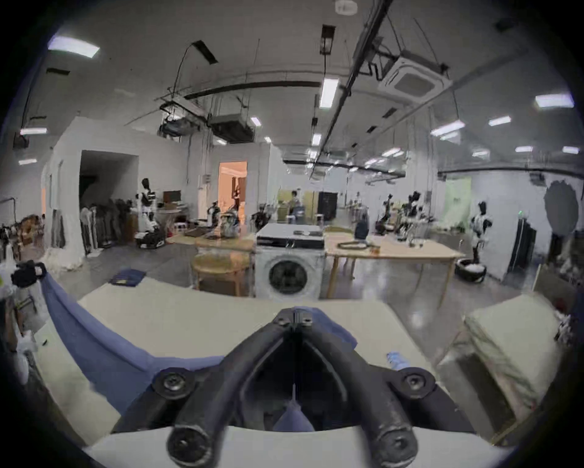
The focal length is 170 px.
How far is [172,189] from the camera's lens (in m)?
5.037

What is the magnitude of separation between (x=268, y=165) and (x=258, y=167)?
1.240 ft

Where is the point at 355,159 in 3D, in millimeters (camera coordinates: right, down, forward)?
(3147, -3718, 7832)

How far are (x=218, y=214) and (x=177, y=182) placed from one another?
320.7cm

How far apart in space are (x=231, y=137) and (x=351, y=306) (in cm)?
655.6

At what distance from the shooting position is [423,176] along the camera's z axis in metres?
4.907

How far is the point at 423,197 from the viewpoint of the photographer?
5.002 metres

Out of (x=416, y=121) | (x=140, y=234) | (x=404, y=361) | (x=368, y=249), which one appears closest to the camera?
(x=404, y=361)

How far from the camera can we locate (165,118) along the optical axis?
3804 millimetres

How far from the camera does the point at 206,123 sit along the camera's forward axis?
4507mm

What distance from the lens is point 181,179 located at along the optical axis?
5396 mm

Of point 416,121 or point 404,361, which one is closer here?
point 404,361

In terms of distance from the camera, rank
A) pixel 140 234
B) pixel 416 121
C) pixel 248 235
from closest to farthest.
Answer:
pixel 248 235 < pixel 140 234 < pixel 416 121

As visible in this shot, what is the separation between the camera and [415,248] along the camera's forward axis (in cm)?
145.4

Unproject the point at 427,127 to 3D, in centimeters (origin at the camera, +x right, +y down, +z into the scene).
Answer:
(508.8, -400.6, 440.7)

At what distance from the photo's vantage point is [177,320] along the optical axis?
70.3 centimetres

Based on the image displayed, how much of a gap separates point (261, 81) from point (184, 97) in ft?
6.546

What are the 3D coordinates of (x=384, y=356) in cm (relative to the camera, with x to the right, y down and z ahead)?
(38.8, 51.3, 54.3)

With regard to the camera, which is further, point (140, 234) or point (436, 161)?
point (436, 161)

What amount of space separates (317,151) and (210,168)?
500.0cm

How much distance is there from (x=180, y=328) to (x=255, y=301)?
1.480 feet

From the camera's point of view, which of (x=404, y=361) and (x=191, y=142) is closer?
(x=404, y=361)

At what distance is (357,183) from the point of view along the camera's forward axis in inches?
302.33
